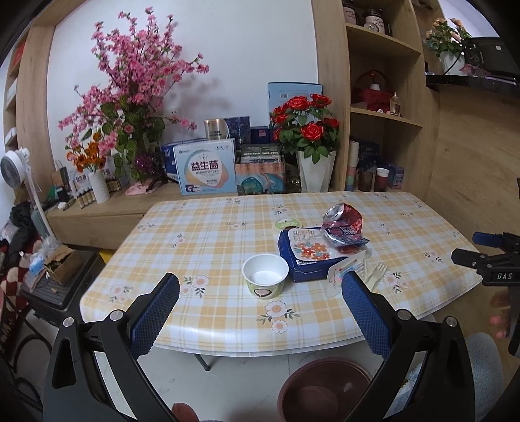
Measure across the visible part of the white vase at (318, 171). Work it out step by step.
Actual size ≈ 14.0 cm
Endpoints: (299, 172), (332, 171)
Size in pixels = sqrt((332 - 299)^2 + (172 - 171)^2) = 33 px
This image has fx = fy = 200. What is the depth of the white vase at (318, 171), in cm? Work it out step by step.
Depth = focal length * actual size / size in pixels = 200 * 14.0 / 33 = 84.8 cm
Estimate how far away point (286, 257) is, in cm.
40.3
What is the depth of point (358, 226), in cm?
47.1
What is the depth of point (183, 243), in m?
0.528
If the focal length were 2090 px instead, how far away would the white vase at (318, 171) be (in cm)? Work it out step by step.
Depth = focal length * actual size / size in pixels = 2090 * 14.0 / 33 = 886.7 cm
